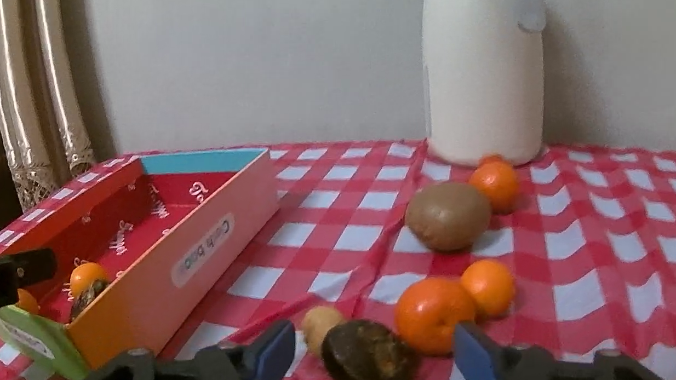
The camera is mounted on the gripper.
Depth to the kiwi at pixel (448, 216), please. Roughly 26.5 cm.
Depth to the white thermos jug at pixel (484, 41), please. Roughly 34.0 cm.
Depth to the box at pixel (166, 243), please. Roughly 22.0 cm.
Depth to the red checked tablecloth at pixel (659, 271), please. Roughly 22.1 cm.
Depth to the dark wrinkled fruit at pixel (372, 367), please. Roughly 16.7 cm.
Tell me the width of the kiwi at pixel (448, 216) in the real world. The kiwi at pixel (448, 216): about 5.3 cm.
